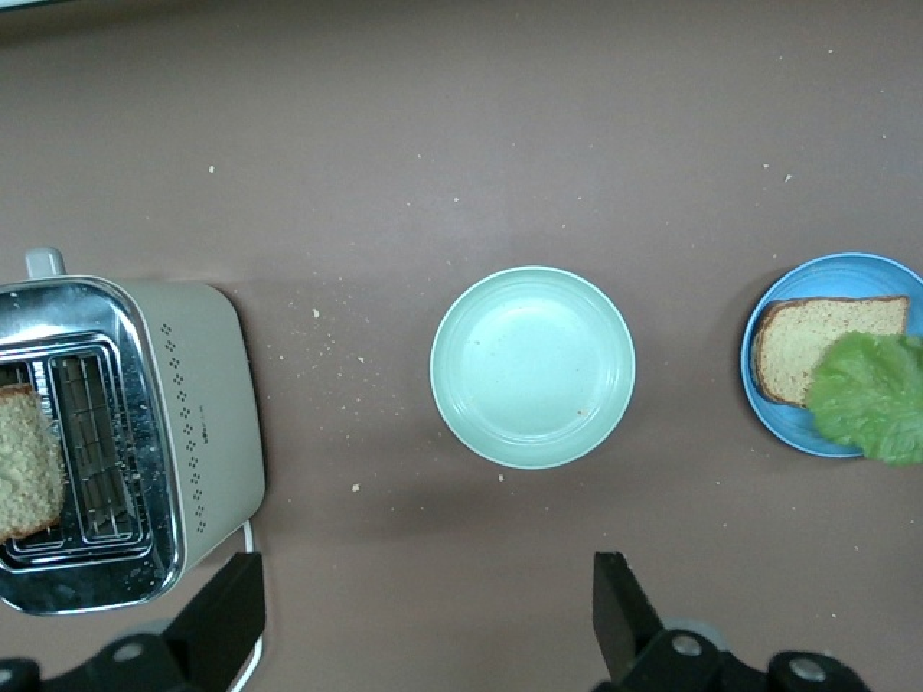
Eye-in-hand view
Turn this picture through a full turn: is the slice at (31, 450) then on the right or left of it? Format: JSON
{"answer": "left"}
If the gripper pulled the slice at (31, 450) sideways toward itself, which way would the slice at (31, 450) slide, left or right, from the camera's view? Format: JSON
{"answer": "right"}
